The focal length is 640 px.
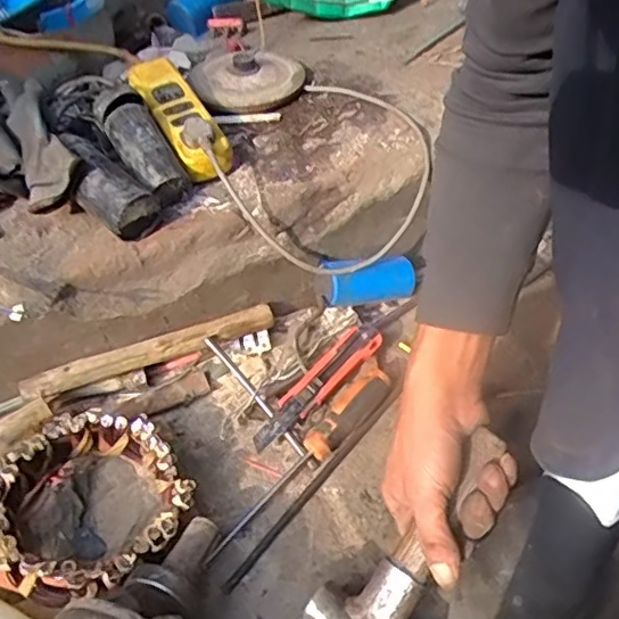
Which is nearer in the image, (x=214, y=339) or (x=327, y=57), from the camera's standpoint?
(x=214, y=339)

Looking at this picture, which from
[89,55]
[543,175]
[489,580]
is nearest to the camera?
[543,175]

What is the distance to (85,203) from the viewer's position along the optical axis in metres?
0.624

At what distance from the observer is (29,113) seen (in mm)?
648

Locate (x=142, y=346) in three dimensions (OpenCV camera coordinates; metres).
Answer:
(-0.174, 0.039, 0.663)

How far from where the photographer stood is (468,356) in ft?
1.497

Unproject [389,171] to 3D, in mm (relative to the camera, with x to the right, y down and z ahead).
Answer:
(88, -151, 696)

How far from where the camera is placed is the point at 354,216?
68.9 centimetres

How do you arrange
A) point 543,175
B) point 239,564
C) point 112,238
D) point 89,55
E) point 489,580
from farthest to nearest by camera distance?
point 89,55 > point 112,238 > point 239,564 > point 489,580 > point 543,175

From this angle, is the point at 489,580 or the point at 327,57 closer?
the point at 489,580

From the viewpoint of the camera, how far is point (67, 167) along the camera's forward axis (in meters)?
0.599

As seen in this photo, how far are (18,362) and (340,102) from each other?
463 mm

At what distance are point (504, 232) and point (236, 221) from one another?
1.026 ft

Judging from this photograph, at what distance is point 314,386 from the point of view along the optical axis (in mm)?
638

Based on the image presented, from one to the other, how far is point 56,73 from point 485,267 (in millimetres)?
605

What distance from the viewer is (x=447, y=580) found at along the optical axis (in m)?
0.436

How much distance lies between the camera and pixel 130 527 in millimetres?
578

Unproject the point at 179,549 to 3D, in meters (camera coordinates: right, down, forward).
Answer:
(-0.105, 0.193, 0.513)

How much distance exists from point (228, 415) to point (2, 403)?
0.223 metres

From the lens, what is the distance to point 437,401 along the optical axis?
1.473 feet

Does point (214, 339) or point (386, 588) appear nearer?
point (386, 588)

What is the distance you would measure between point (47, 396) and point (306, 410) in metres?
0.263

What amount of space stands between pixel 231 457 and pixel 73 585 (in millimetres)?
185
